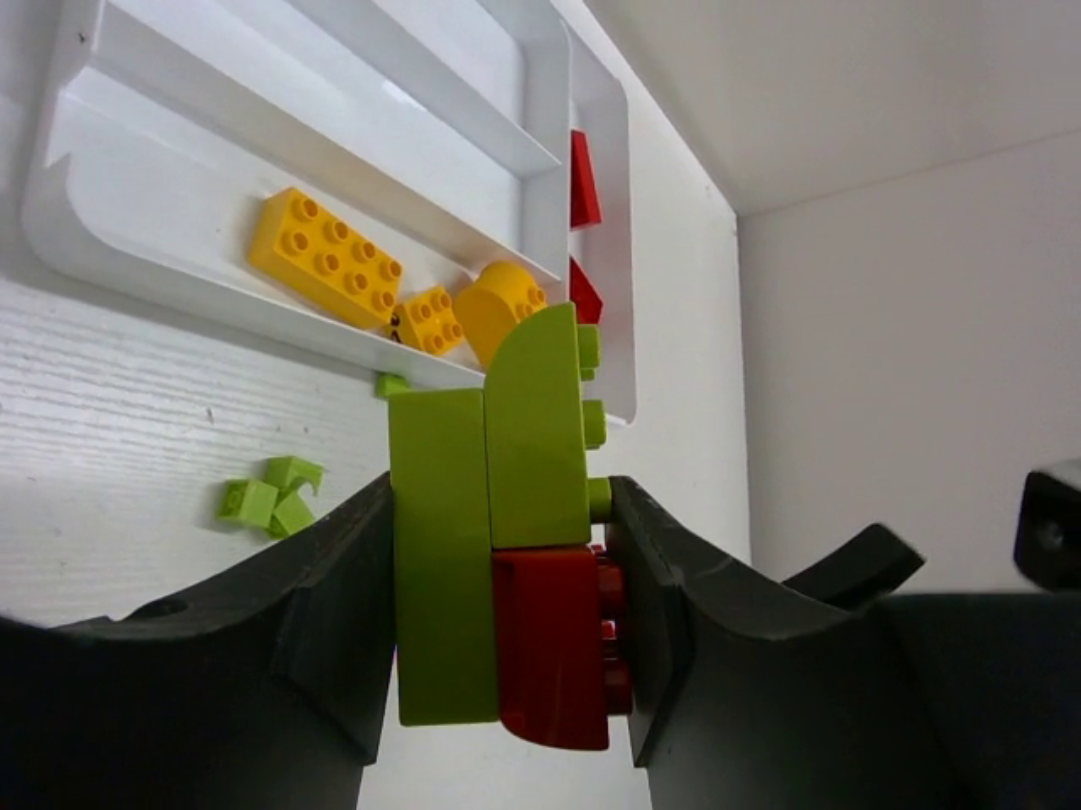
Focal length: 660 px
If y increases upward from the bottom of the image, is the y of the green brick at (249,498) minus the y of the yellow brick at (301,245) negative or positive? negative
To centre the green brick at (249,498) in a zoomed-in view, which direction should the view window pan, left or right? left
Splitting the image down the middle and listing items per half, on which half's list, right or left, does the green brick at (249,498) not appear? right
